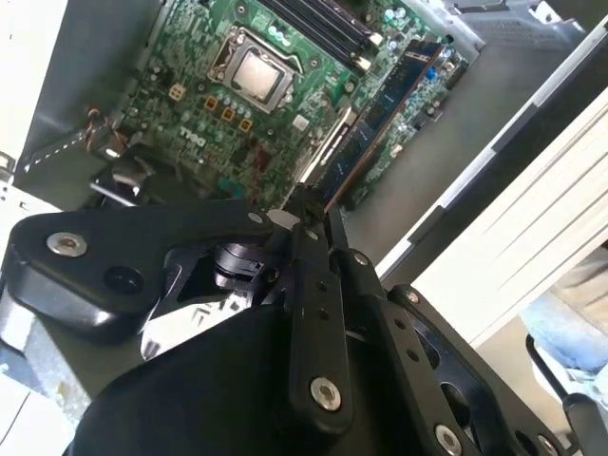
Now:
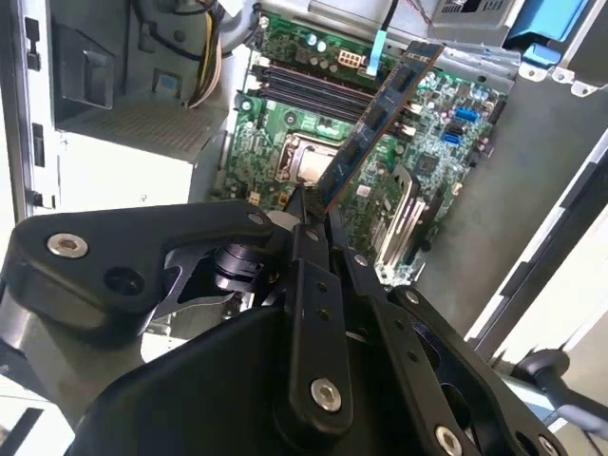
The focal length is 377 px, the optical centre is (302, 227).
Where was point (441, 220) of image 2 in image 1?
[372, 182]
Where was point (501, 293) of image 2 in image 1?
[408, 239]
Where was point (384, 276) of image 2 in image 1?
hidden
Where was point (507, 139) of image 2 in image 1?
[458, 104]
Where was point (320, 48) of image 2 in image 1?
out of view
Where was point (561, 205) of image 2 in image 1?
[494, 149]
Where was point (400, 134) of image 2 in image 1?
[353, 65]
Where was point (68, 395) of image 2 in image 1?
on the gripper
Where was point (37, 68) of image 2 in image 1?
out of view
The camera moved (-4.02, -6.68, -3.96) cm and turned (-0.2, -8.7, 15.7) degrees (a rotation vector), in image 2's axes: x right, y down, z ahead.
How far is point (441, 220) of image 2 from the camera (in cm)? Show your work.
In image 1: (372, 182)
Lens distortion: small
Corrected for the turn = (372, 182) rotated by (0.2, 8.7, -15.7) degrees = (417, 153)
Shift in y = 153 - 220 = -67 px
Pixels from centre = 153 - 227 = -74 px
Depth = (focal length * move down - pixels from centre * move ahead) / shift = (377 * (-6.68) - (-74) * (-3.96)) / (-67) = (-2518.36 - 293.04) / (-67) = -2811.4 / (-67) = 42.0 cm
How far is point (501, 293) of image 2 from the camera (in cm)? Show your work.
In image 1: (408, 239)
Lens distortion: small
Corrected for the turn = (408, 239) rotated by (0.2, 8.7, -15.7) degrees = (471, 199)
Shift in y = 199 - 293 = -94 px
Pixels from centre = 199 - 227 = -28 px
Depth = (focal length * move down - pixels from centre * move ahead) / shift = (377 * (-6.68) - (-28) * (-3.96)) / (-94) = (-2518.36 - 110.88) / (-94) = -2629.24 / (-94) = 28.0 cm
